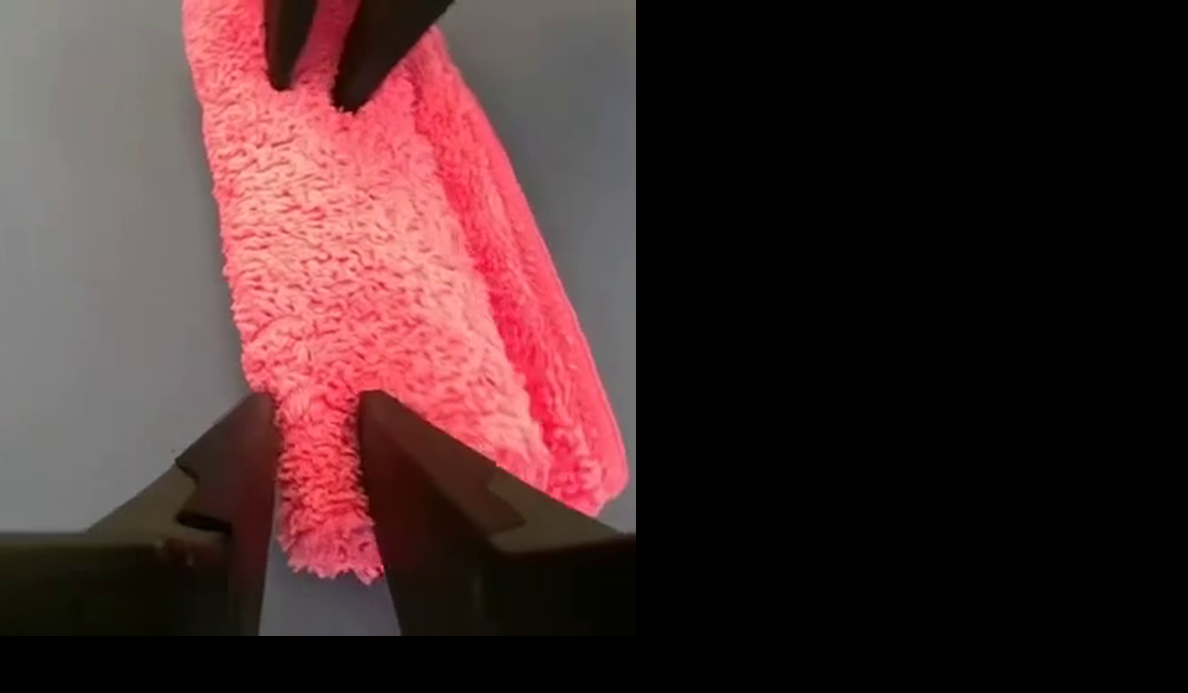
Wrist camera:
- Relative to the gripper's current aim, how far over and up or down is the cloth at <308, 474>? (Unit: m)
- Left by 0.002 metres, down by 0.008 metres.
